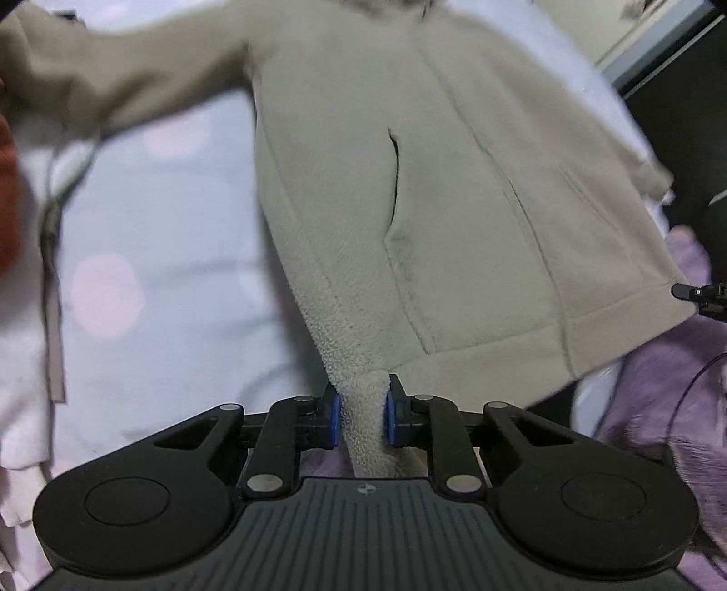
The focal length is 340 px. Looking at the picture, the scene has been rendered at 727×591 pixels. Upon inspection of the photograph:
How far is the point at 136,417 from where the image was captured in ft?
0.631

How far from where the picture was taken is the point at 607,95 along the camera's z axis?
0.671 meters

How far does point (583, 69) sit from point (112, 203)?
117.7cm

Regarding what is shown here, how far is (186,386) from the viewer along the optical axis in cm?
20.9

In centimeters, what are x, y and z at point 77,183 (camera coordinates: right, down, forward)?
(-25.5, -11.3, 21.6)

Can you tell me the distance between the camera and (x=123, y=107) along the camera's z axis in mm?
230

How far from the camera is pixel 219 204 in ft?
0.824

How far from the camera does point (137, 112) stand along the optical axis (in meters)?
0.240

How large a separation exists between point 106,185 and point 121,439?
211 millimetres

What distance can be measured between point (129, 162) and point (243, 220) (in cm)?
13.2

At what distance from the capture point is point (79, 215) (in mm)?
212

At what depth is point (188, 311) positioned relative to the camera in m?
0.225

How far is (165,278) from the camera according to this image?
0.225 meters

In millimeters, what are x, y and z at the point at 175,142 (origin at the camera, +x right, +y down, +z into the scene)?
(-167, -152, 254)

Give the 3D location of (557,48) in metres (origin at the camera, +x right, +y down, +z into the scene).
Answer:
(0.576, -0.756, 0.650)
